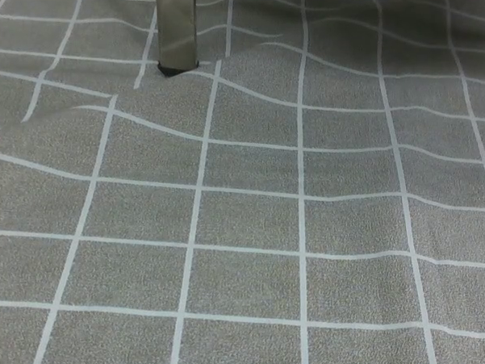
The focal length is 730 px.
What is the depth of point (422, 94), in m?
0.404
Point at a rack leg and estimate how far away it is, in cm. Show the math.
Location: (177, 24)
Endpoints: (157, 25), (196, 25)
Apparent size = 196 − 157 = 39 px
True size ≈ 2.1 cm
Distance from the camera = focal length × true size / apparent size = 730 × 2.1 / 39 = 39.3 cm
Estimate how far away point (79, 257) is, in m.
0.298
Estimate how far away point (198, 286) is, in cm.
29.1
